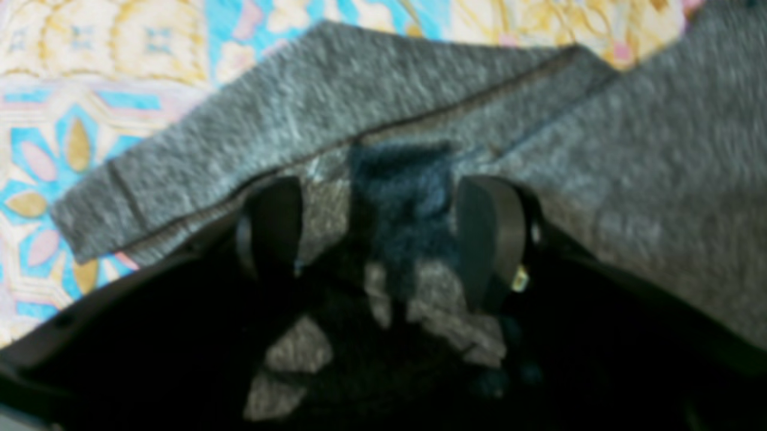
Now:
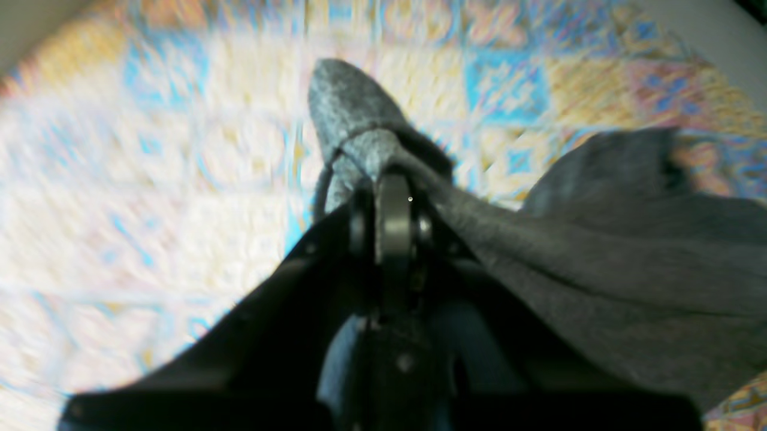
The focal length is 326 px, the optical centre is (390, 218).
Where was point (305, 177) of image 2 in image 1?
out of view
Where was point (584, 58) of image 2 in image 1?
out of view
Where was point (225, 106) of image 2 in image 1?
out of view
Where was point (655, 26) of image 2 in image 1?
out of view
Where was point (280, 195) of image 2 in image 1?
out of view
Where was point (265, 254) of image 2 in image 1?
out of view
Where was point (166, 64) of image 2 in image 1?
out of view
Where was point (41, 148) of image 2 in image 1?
out of view
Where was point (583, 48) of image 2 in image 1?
out of view
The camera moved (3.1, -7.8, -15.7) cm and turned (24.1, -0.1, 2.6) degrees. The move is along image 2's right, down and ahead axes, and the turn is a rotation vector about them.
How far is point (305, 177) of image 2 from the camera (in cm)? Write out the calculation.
Match in image 1: out of view, so can't triangulate
Depth ≈ 32.3 cm
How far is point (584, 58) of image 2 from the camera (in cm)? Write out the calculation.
Match in image 1: out of view, so can't triangulate
Depth ≈ 38.7 cm
